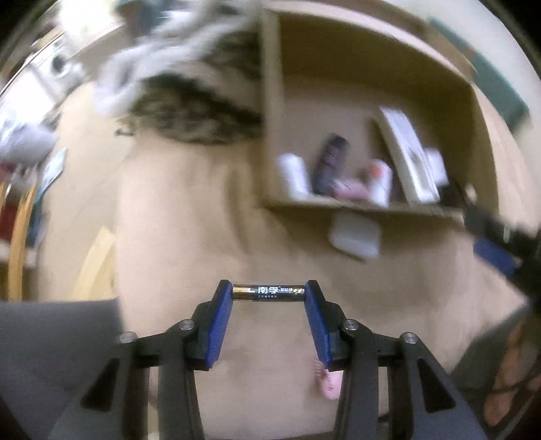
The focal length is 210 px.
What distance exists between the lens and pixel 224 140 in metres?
0.231

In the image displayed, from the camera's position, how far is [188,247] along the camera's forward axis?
0.193 meters

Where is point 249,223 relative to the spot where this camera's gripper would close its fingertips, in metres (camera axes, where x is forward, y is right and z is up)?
(0.071, -0.018, 0.040)

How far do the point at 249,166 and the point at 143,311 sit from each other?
19.1cm

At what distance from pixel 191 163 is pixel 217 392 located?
0.246 meters

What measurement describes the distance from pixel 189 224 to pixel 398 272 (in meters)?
0.227

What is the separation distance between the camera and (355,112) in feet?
0.723

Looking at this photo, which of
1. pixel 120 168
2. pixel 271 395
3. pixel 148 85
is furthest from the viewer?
pixel 120 168

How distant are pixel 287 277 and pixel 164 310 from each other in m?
0.124

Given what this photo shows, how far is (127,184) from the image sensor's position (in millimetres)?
217

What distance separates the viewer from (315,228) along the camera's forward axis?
0.202 m

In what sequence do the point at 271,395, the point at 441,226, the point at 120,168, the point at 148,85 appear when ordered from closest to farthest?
the point at 271,395 < the point at 148,85 < the point at 441,226 < the point at 120,168

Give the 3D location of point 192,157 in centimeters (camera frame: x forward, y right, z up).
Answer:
(22.3, -8.9, 8.4)

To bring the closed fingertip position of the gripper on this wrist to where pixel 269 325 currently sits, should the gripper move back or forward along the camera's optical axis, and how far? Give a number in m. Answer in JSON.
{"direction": "forward", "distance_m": 0.044}

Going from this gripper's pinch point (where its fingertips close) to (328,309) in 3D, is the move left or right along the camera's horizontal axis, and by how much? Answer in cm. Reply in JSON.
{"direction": "right", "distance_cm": 2.8}

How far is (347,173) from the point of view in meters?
0.218

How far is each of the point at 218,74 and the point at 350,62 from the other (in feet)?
0.529

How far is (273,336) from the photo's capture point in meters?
0.171

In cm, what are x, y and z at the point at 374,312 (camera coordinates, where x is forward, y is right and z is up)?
(17.9, 10.8, -8.4)

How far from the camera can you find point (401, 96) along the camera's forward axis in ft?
0.726

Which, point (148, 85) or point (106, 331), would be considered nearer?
point (106, 331)

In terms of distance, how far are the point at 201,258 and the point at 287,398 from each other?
16.4 centimetres

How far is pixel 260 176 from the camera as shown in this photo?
0.709 feet

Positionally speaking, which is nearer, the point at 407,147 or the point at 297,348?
the point at 297,348

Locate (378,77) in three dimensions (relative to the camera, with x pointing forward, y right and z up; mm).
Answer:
(201, 152, 210)

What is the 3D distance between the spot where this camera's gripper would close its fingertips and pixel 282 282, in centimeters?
5.9
